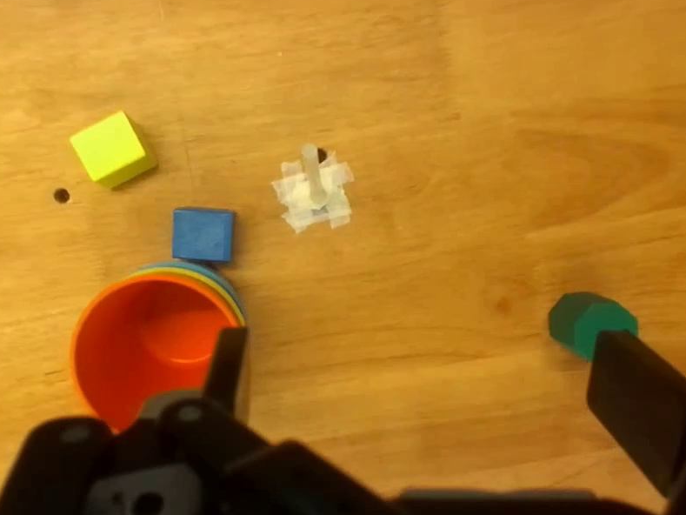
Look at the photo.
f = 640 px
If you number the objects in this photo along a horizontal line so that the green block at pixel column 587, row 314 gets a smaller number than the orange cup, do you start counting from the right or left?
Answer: Right.
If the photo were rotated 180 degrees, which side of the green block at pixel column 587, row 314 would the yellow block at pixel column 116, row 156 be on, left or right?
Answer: Right.
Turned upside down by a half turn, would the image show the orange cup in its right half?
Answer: Yes.
